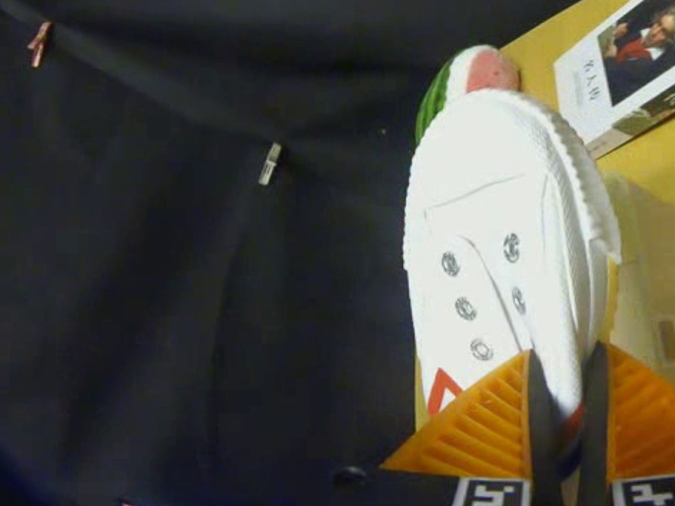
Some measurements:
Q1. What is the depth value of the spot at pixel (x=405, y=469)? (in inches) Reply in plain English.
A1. The camera is separated from the spot at pixel (x=405, y=469) by 3.6 inches.

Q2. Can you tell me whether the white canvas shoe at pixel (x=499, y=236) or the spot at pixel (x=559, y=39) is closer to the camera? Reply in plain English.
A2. Of the spot at pixel (x=559, y=39) and the white canvas shoe at pixel (x=499, y=236), the one nearer the lens is the white canvas shoe at pixel (x=499, y=236).

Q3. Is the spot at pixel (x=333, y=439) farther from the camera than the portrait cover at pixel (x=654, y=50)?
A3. Yes

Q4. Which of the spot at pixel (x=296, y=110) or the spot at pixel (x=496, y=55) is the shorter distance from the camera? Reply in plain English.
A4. Looking at the spot at pixel (x=296, y=110) and the spot at pixel (x=496, y=55), what sits nearer the lens is the spot at pixel (x=496, y=55).

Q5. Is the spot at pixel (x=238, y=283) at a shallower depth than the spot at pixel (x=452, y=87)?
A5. No

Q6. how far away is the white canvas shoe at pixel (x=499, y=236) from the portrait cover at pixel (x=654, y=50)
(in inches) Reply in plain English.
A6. The white canvas shoe at pixel (x=499, y=236) lies at a distance from the portrait cover at pixel (x=654, y=50) of about 16.3 inches.

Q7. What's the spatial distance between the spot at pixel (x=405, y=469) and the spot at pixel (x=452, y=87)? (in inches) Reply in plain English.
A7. The spot at pixel (x=405, y=469) and the spot at pixel (x=452, y=87) sit about 23.7 inches from each other.

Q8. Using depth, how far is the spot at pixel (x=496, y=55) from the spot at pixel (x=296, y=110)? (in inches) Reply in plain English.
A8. The spot at pixel (x=496, y=55) and the spot at pixel (x=296, y=110) sit about 22.5 inches from each other.

